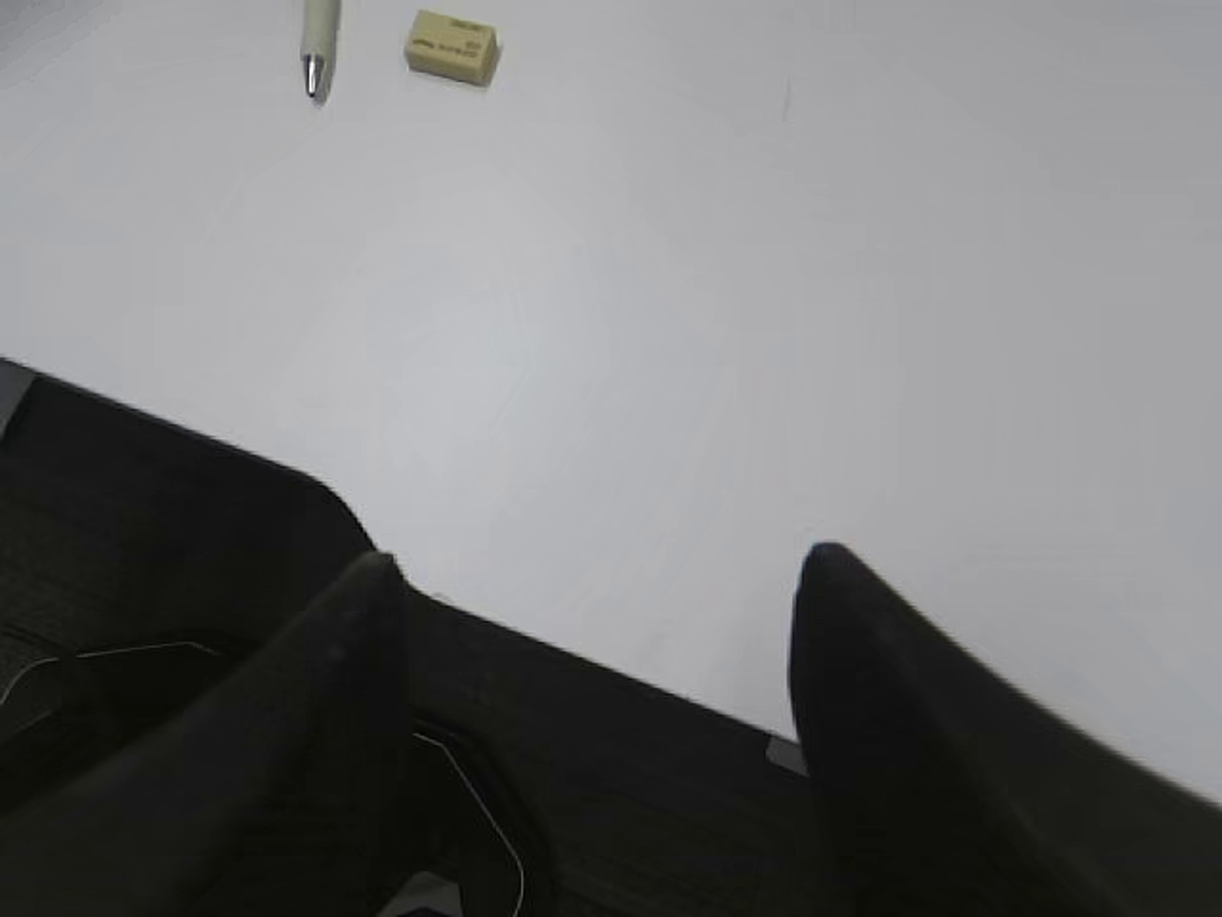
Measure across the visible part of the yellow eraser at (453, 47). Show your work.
Actual size ≈ 3.4 cm
Endpoints: (409, 37), (495, 58)
Apparent size = √((495 - 409)² + (58 - 37)²) = 89 px
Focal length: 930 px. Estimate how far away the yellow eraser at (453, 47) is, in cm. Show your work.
Distance from the camera = focal length · actual size / apparent size = 930 · 3.4 / 89 = 35.5 cm
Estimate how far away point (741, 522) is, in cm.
32.5
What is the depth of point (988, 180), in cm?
36.7
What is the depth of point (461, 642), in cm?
98.0
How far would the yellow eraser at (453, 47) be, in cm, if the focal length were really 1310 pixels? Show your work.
Distance from the camera = focal length · actual size / apparent size = 1310 · 3.4 / 89 = 50.0 cm
